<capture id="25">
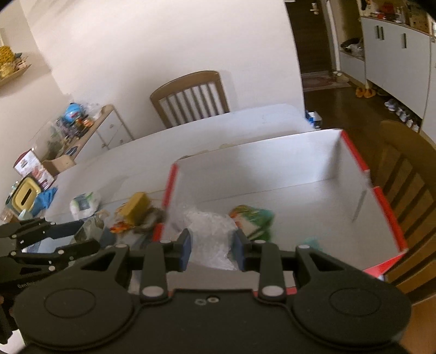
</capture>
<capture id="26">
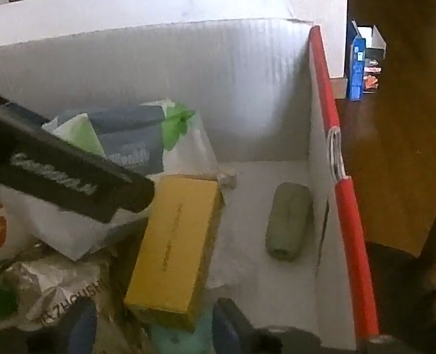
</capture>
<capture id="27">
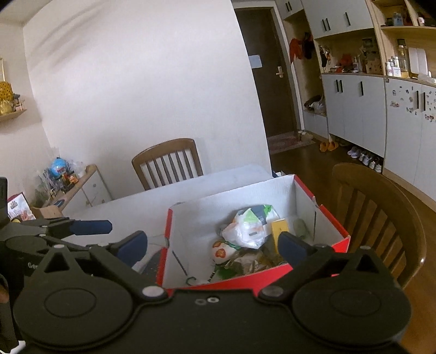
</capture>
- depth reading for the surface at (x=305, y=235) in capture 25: 0.283 metres
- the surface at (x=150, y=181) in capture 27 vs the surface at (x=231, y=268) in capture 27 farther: the surface at (x=150, y=181) in capture 27
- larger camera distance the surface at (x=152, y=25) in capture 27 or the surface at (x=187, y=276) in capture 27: the surface at (x=152, y=25) in capture 27
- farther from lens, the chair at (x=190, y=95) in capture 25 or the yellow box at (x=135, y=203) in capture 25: the chair
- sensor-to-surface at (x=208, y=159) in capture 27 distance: 1.482 metres
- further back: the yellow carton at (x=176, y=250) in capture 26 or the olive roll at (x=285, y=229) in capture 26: the olive roll
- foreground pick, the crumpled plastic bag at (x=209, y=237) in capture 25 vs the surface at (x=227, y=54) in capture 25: the crumpled plastic bag at (x=209, y=237) in capture 25
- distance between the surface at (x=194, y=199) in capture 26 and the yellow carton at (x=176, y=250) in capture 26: 0.028 metres
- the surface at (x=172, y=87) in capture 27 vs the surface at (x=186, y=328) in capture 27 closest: the surface at (x=186, y=328) in capture 27
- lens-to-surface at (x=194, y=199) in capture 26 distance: 0.229 metres
